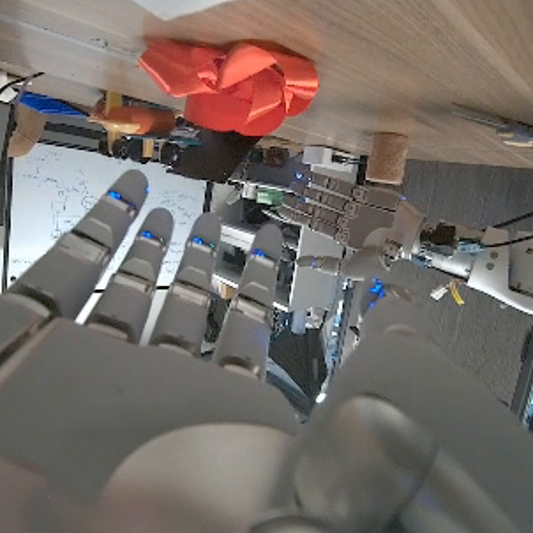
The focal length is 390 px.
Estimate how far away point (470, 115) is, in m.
0.451
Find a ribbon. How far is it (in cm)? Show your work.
Position in the image: (265, 82)
Opposite edges: (159, 88), (316, 88)
Apparent size = 316 - 159 = 157 px
Actual size ≈ 15.6 cm
Distance = focal length * actual size / apparent size = 390 * 15.6 / 157 = 38.8 cm
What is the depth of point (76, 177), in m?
2.116
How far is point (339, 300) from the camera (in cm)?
256.2
